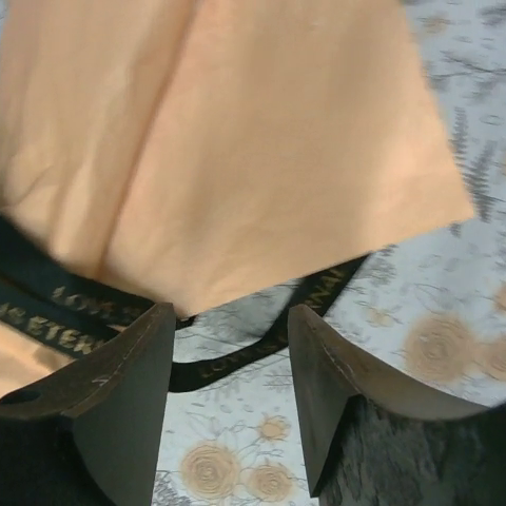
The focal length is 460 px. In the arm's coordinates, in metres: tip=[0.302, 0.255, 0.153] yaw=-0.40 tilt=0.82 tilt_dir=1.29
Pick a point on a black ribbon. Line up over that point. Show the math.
Black ribbon: at (50, 303)
Spot straight below the gripper: (254, 283)
Error right in the image ~ -0.098 m
Error up in the image ~ -0.007 m
Image right, in the arm's axes = (cos(yaw), sin(yaw)) = (cos(-0.40), sin(-0.40)) = (0.921, -0.389)
Image up, in the arm's axes = (-sin(yaw), cos(yaw)) = (0.389, 0.921)
Move = error right * image right + error up * image up = -0.098 * (0.921, -0.389) + (-0.007) * (0.389, 0.921) = (-0.093, 0.032) m
Target = tip + move = (0.302, 0.255) + (-0.093, 0.032) = (0.209, 0.287) m
Length of the move = sqrt((-0.093)**2 + 0.032**2) = 0.098 m
Already lined up (within 0.02 m)? 0.098 >= 0.02, so no
